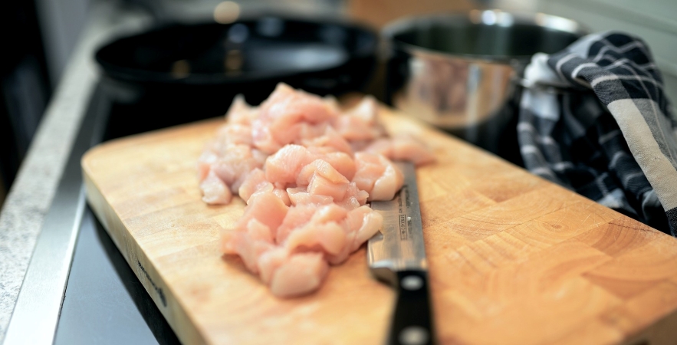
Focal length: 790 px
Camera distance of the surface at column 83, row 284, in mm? That's 564 millimetres.
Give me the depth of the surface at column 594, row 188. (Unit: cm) It's 61.8 centimetres away.
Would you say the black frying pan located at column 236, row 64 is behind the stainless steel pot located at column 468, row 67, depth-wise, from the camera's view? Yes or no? Yes.
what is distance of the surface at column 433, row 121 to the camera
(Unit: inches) 28.4 inches or so.
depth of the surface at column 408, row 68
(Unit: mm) Close to 711 millimetres.
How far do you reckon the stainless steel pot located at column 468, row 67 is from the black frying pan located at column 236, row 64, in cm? I'd say 30.6 centimetres.
